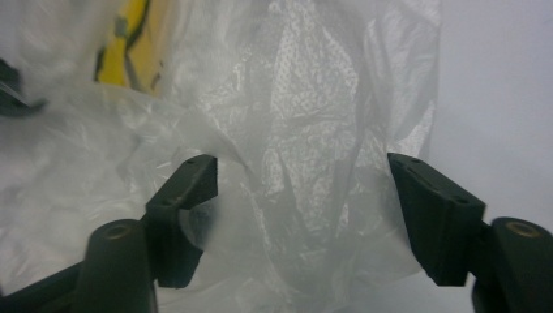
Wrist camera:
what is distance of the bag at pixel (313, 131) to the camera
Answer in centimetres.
About 13.6 cm.
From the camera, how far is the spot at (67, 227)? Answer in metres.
Estimated at 0.164 m.
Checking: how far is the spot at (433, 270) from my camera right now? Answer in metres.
I'd estimate 0.081 m.
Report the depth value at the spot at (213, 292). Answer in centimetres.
I'd say 13.8 cm.
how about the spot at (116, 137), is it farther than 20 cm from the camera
no
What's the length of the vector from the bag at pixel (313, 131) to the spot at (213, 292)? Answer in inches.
Approximately 3.6 in.
